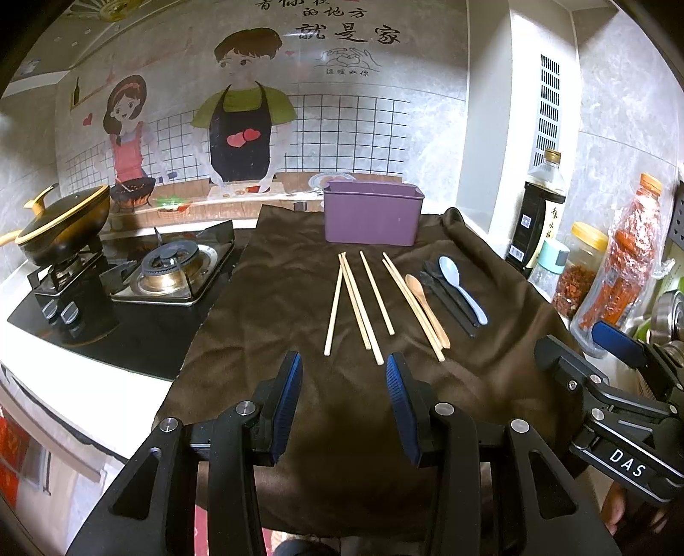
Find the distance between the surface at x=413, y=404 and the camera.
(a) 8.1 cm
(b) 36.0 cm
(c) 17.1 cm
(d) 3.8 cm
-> a
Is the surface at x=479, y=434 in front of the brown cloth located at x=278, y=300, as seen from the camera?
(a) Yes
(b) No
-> a
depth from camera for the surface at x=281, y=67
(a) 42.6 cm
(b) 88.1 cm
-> a
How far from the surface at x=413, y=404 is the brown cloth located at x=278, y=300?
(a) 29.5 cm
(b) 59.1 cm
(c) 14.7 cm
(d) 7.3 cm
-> a
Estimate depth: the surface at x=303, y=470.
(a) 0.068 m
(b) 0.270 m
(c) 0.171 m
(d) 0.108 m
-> c
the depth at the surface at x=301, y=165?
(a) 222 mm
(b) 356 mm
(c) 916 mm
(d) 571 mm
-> d
